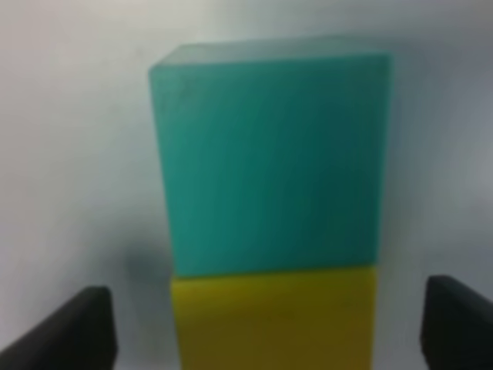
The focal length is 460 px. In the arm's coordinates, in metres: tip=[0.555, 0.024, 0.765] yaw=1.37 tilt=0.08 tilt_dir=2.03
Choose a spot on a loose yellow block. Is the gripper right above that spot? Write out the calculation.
Loose yellow block: at (273, 319)
Where the gripper would land: (262, 307)
Gap right in the image ~ 0.000 m
Gap up in the image ~ 0.009 m (measured in the arm's xy plane; from this camera angle, the point appears below the landing spot)
Image right, in the arm's axes = (cos(yaw), sin(yaw)) = (cos(1.37), sin(1.37)) = (0.199, 0.980)
Image up, in the arm's axes = (-sin(yaw), cos(yaw)) = (-0.980, 0.199)
Move = gap right * image right + gap up * image up = 0.000 * (0.199, 0.980) + 0.009 * (-0.980, 0.199) = (-0.009, 0.002) m
Target = tip + move = (0.555, 0.024) + (-0.009, 0.002) = (0.546, 0.026) m
Distance to move = sqrt((-0.009)**2 + 0.002**2) = 0.009 m
Lined up (within 0.02 m)? 0.009 < 0.02, so yes
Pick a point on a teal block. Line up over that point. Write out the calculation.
Teal block: at (269, 154)
Where the gripper would land: (262, 307)
Gap right in the image ~ 0.000 m
Gap up in the image ~ 0.046 m
Image right, in the arm's axes = (cos(yaw), sin(yaw)) = (cos(1.37), sin(1.37)) = (0.199, 0.980)
Image up, in the arm's axes = (-sin(yaw), cos(yaw)) = (-0.980, 0.199)
Move = gap right * image right + gap up * image up = 0.000 * (0.199, 0.980) + 0.046 * (-0.980, 0.199) = (-0.045, 0.009) m
Target = tip + move = (0.555, 0.024) + (-0.045, 0.009) = (0.510, 0.033) m
Distance to move = sqrt((-0.045)**2 + 0.009**2) = 0.046 m
Lined up before moving (within 0.02 m)? 0.046 >= 0.02, so no
